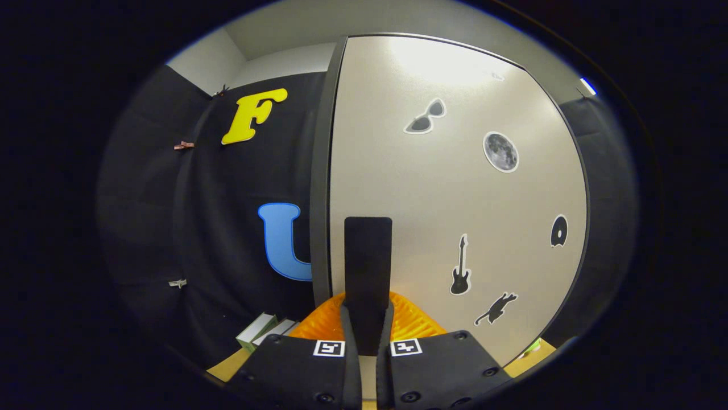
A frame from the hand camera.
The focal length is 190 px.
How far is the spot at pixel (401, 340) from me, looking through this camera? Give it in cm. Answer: 6.3
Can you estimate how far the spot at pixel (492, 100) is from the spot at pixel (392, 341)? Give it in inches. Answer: 10.1
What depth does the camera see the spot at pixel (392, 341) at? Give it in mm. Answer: 64
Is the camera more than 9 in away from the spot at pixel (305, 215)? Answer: Yes
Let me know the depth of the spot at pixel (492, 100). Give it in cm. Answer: 13.1
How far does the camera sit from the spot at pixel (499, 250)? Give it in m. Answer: 0.130
